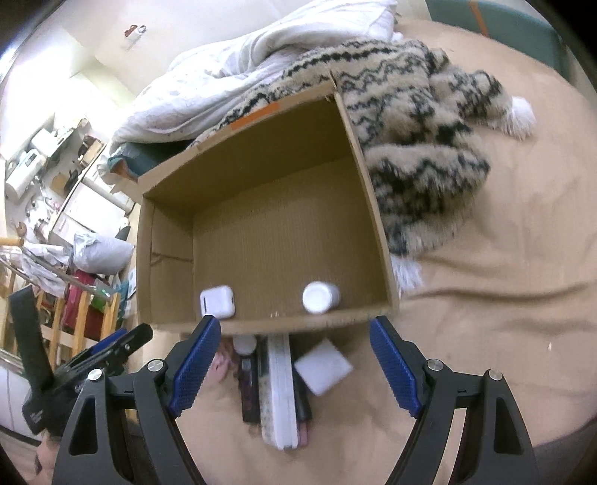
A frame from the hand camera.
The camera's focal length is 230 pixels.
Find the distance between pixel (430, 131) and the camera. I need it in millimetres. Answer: 188 mm
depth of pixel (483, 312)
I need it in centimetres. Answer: 15.7 cm
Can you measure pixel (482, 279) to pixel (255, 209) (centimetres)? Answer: 28.3 cm
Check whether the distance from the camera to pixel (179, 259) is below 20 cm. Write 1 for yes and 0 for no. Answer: 0
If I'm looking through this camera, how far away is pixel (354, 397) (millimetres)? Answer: 182 mm
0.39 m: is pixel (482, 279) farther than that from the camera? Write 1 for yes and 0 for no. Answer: 0
